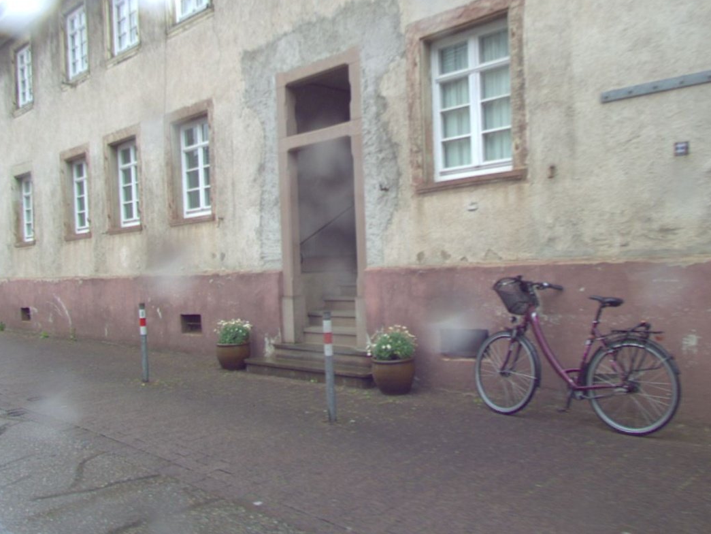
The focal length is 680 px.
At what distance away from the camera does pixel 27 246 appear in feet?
48.7

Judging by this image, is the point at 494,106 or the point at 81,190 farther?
the point at 81,190

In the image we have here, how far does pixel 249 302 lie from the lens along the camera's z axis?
898cm

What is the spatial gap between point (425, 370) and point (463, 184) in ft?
6.05

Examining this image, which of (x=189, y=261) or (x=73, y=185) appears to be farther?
(x=73, y=185)

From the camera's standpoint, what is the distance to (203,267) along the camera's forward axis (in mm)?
9848

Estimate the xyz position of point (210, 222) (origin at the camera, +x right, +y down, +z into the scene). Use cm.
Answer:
(-210, -62, 975)

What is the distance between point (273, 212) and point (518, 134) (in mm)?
3560

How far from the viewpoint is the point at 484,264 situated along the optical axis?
644 cm

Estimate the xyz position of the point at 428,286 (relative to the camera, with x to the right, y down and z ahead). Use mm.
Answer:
(733, 194, 6895)

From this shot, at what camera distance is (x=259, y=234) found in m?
8.94

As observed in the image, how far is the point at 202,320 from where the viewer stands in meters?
10.3

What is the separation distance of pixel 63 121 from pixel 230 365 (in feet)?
24.7

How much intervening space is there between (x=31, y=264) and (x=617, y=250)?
12922 mm

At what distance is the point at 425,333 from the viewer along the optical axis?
22.8ft

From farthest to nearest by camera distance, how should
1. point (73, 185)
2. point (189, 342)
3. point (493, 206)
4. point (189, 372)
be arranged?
point (73, 185), point (189, 342), point (189, 372), point (493, 206)

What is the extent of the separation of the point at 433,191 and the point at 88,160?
26.6 ft

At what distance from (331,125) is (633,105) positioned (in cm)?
489

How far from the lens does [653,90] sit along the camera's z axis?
5411 millimetres

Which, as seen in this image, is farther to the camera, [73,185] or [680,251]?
[73,185]

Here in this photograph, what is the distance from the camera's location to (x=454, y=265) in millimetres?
6712

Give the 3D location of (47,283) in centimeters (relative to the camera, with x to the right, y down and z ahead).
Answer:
(-644, 34, 1396)

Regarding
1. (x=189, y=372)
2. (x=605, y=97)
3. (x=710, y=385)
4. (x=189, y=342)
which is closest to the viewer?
(x=710, y=385)
